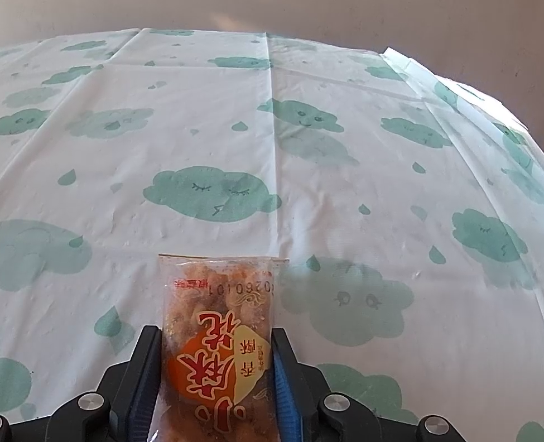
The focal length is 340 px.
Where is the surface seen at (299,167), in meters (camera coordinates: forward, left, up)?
(0.214, -0.018, 0.034)

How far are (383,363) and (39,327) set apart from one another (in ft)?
0.48

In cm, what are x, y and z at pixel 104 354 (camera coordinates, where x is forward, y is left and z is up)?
(11.4, 6.3, -5.1)

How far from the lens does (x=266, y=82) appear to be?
30.4 centimetres

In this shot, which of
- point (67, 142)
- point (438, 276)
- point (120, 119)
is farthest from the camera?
point (120, 119)

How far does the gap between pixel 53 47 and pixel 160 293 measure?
44.9cm

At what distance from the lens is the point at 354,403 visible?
7.8cm

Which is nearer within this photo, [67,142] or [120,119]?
[67,142]

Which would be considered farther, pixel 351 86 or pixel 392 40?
pixel 392 40

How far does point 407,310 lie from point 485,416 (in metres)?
0.07

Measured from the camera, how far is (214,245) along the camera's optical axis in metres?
0.16

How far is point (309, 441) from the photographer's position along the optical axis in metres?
0.07

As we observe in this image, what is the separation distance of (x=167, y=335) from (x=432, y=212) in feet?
0.58

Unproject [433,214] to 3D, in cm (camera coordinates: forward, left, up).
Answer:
(20.6, -10.5, 0.6)

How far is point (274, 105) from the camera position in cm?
27.2

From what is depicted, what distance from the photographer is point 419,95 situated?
357 mm

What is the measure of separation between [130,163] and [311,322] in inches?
5.54

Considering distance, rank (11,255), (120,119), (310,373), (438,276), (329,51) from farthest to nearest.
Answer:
(329,51) → (120,119) → (438,276) → (11,255) → (310,373)

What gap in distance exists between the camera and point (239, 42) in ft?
1.30

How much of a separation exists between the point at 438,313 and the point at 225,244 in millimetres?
112

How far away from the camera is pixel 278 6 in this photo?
3.065 feet

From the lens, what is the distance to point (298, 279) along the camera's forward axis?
154mm

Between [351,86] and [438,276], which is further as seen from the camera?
[351,86]
